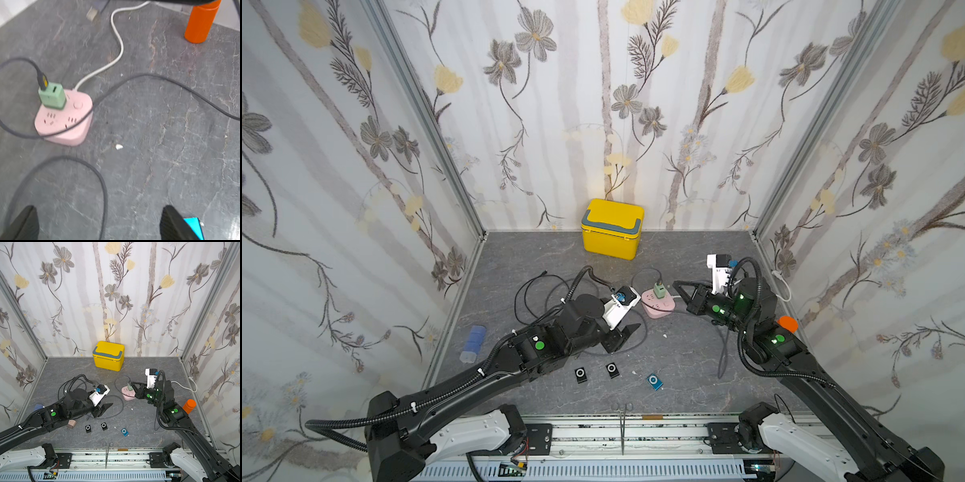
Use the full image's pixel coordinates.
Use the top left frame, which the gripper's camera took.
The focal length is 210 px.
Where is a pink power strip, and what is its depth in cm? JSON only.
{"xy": [66, 123], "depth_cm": 37.9}
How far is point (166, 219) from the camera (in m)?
0.087
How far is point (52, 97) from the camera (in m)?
0.374
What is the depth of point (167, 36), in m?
0.544
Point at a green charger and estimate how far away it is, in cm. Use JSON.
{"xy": [53, 96], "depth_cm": 37.0}
